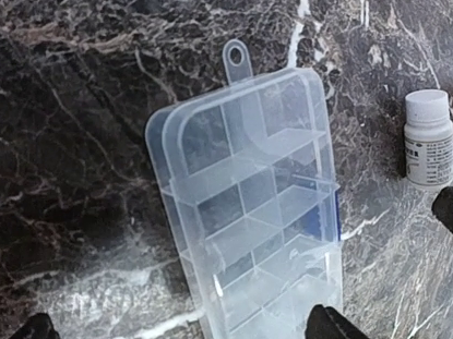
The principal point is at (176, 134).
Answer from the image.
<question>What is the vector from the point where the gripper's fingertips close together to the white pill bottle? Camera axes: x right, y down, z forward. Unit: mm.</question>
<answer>(150, -42, 98)</answer>
